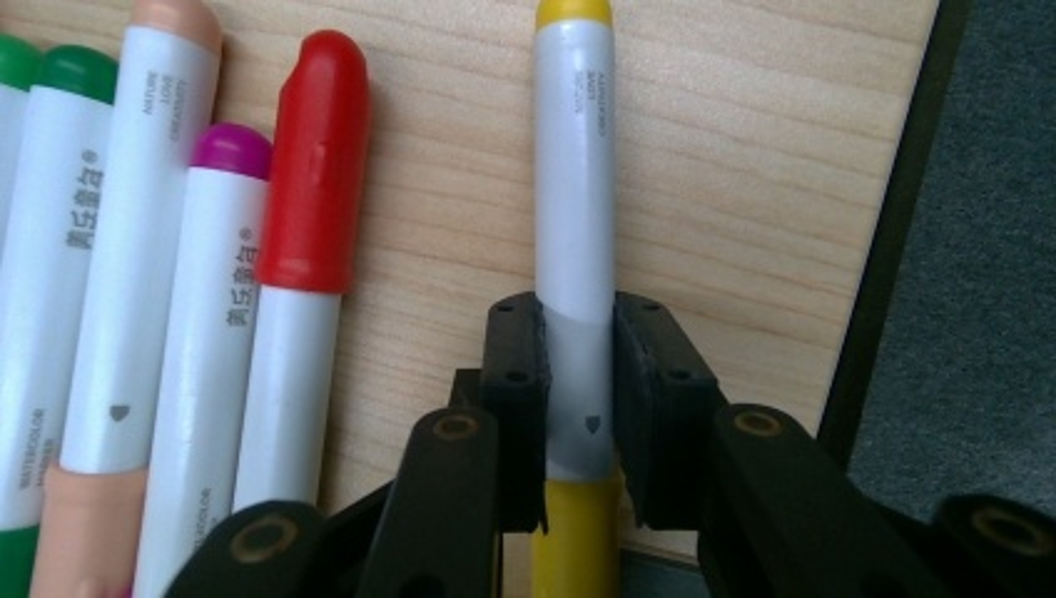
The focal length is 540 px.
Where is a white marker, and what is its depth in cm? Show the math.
Position in the image: (215, 290)
Endpoints: (166, 357), (247, 368)
Apparent size = sqrt((247 - 166)**2 + (368 - 357)**2) = 82 px
True size ~ 1.4 cm
Distance = focal length * true size / apparent size = 540 * 1.4 / 82 = 9.2 cm
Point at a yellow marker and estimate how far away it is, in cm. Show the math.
Position in the image: (574, 554)
Endpoints: (540, 298), (615, 299)
Apparent size = sqrt((615 - 540)**2 + (299 - 298)**2) = 75 px
True size ~ 1.2 cm
Distance = focal length * true size / apparent size = 540 * 1.2 / 75 = 8.6 cm
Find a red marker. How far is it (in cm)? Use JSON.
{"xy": [325, 100], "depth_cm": 9.5}
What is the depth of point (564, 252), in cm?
8.2
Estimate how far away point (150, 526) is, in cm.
9.8
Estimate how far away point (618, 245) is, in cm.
11.1
